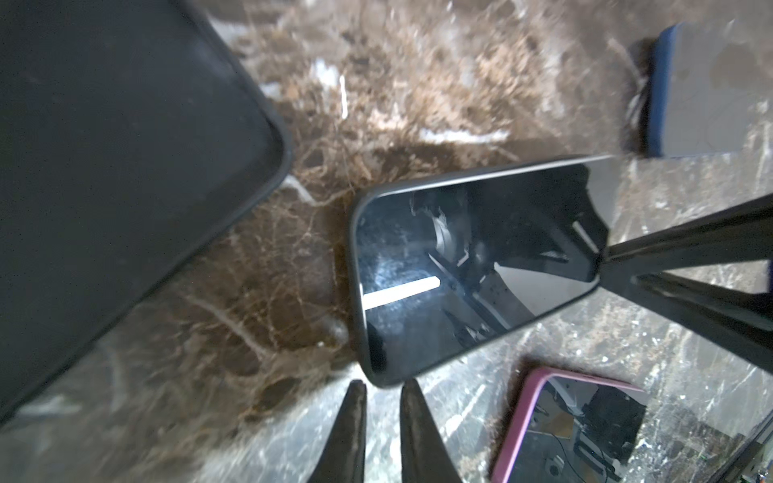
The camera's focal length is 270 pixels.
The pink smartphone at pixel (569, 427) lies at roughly 16.5 cm from the camera.
